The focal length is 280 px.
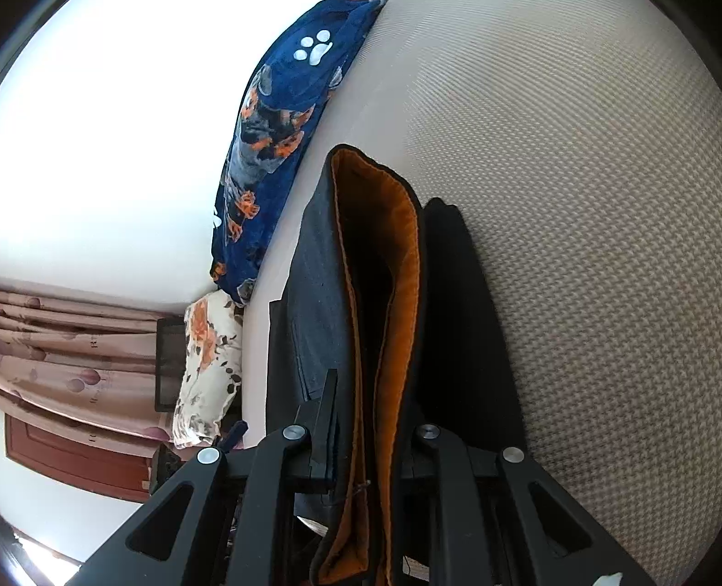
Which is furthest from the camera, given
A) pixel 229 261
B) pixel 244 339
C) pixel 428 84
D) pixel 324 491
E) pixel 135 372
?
pixel 135 372

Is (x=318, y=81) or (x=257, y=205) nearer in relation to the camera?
(x=318, y=81)

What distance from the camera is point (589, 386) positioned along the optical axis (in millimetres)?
68

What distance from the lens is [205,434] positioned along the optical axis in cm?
65.1

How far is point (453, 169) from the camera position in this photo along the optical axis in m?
0.14

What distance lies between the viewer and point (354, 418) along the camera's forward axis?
82 millimetres

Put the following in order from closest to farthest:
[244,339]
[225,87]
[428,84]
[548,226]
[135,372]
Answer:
[548,226] < [428,84] < [225,87] < [244,339] < [135,372]

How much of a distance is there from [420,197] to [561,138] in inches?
3.81

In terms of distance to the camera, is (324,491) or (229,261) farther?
(229,261)

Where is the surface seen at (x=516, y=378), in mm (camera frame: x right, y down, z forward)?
(62, 34, 96)

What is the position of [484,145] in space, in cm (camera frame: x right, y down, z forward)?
(6.5, -7.8, 12.3)

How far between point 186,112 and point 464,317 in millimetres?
705

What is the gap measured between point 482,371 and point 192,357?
3.744 ft

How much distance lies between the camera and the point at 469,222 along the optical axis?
129mm

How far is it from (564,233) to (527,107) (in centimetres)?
7.0

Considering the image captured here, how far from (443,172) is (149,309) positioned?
149.1 cm

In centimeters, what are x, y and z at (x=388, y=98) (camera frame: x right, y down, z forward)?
(2.8, -18.8, 22.2)

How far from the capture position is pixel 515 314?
10.2cm

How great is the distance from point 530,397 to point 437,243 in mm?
86

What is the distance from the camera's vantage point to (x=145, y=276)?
91.3cm

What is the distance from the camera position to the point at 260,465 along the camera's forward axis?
62 millimetres

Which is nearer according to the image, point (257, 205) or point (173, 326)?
point (257, 205)

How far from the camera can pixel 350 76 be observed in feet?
1.10
